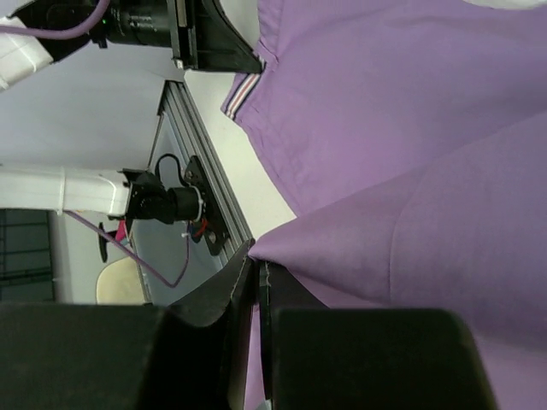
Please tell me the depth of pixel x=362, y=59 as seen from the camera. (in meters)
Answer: Looks like 0.30m.
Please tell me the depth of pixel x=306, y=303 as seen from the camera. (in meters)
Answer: Looks like 0.08m.
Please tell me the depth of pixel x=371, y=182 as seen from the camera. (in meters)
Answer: Looks like 0.30m.
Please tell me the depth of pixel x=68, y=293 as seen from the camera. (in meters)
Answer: Looks like 2.33m.
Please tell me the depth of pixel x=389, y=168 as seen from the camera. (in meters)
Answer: Looks like 0.29m.
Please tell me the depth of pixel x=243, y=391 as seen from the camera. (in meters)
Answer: Looks like 0.08m.
